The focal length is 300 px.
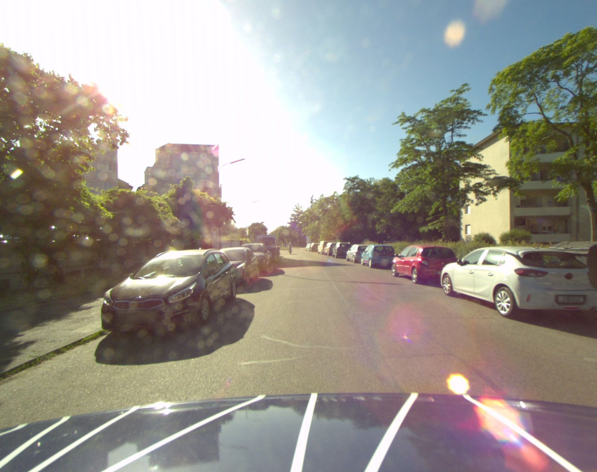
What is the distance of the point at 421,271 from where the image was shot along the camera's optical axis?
34.1 feet

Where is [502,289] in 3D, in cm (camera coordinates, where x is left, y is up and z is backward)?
(-418, -109, -577)

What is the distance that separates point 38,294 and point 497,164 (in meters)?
38.8

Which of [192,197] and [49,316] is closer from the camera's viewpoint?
[49,316]

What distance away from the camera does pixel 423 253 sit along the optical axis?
1089cm

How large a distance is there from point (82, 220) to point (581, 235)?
4085 centimetres

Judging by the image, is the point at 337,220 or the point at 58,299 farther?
the point at 337,220

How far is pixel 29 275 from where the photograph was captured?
9.30 m

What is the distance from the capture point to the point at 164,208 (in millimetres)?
20755

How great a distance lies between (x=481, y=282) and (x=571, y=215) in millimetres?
32990

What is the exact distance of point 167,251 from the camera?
2171cm

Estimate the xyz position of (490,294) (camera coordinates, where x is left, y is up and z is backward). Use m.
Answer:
(-4.19, -1.27, -6.19)

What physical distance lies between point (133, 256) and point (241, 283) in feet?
30.8

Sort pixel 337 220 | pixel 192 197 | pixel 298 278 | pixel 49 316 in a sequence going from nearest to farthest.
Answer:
pixel 49 316 → pixel 298 278 → pixel 192 197 → pixel 337 220

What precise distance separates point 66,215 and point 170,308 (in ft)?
25.8

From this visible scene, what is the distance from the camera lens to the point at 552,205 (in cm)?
2971

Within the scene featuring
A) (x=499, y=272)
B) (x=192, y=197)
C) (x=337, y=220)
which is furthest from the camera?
(x=337, y=220)

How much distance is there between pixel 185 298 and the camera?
5.49 metres

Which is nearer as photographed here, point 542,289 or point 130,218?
point 542,289

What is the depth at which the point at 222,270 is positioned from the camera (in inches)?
313

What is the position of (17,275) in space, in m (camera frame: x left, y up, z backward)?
(9.77, -1.40, -10.93)

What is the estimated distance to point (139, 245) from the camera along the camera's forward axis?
1757cm

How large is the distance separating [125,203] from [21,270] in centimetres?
731
